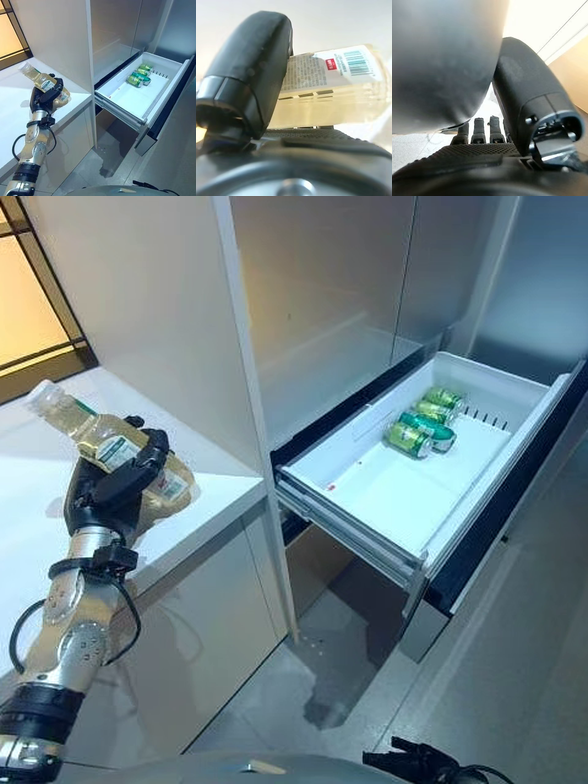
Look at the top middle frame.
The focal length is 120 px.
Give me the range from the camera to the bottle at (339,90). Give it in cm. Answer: 8.6 centimeters
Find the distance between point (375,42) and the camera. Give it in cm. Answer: 20.0 centimeters
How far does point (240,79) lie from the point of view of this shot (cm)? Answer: 5.0 centimeters
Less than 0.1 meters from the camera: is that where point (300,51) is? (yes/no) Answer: No
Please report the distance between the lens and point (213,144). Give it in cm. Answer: 5.3 centimeters
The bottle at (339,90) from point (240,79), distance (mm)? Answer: 64 millimeters
